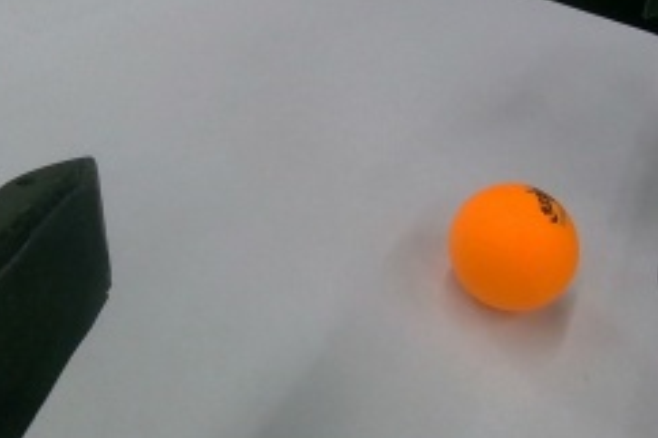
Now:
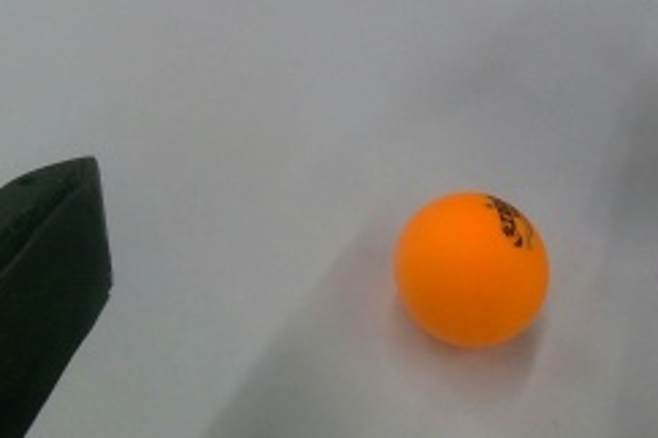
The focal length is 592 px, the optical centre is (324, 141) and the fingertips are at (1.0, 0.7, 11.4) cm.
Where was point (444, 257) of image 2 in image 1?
[493, 231]
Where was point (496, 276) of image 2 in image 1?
[535, 249]
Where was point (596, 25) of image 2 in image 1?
[614, 63]
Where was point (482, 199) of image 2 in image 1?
[523, 187]
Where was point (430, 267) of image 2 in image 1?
[480, 244]
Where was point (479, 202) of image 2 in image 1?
[521, 189]
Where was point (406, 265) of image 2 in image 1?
[459, 243]
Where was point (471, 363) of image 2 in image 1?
[515, 325]
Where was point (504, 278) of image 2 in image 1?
[542, 251]
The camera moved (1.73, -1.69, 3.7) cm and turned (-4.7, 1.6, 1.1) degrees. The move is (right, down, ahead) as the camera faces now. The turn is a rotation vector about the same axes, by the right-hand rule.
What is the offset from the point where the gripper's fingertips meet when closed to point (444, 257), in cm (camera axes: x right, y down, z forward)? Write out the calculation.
Match in image 1: (493, 231)
Lens distortion: small
With the camera's turn undone = (493, 231) rotated by (4.7, -1.6, -1.1) degrees = (475, 178)
Parallax in y = 178 − 257 = -79 px
Pixels from centre = 178 − 141 = 37 px
Depth = (focal length × move down − pixels from centre × move ahead) ÷ parallax = (592 × (-1.69) − 37 × 3.7) ÷ (-79) = (-1000.48 − 136.9) ÷ (-79) = -1137.38 ÷ (-79) = 14.4 cm
Right of the camera = (x − centre x) × depth ÷ focal length = (444 − 324) × 14.4 ÷ 592 = 2.9 cm
Down from the camera = (y − centre y) × depth ÷ focal length = (257 − 141) × 14.4 ÷ 592 = 2.8 cm
Offset = (right, down, depth) − fingertips = (2.9, 2.8, 14.4) − (1.0, 0.7, 11.4) = (1.9, 2.1, 3.0) cm
Between the fingers? no
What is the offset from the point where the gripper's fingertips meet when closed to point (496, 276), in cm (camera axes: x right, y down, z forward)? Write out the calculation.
Match in image 1: (535, 249)
Lens distortion: small
With the camera's turn undone = (535, 249) rotated by (4.7, -1.6, -1.1) degrees = (516, 195)
Parallax in y = 195 − 276 = -81 px
Pixels from centre = 195 − 141 = 54 px
Depth = (focal length × move down − pixels from centre × move ahead) ÷ parallax = (592 × (-1.69) − 54 × 3.7) ÷ (-81) = (-1000.48 − 199.8) ÷ (-81) = -1200.28 ÷ (-81) = 14.8 cm
Right of the camera = (x − centre x) × depth ÷ focal length = (496 − 324) × 14.8 ÷ 592 = 4.3 cm
Down from the camera = (y − centre y) × depth ÷ focal length = (276 − 141) × 14.8 ÷ 592 = 3.4 cm
Offset = (right, down, depth) − fingertips = (4.3, 3.4, 14.8) − (1.0, 0.7, 11.4) = (3.3, 2.7, 3.4) cm
Between the fingers? no
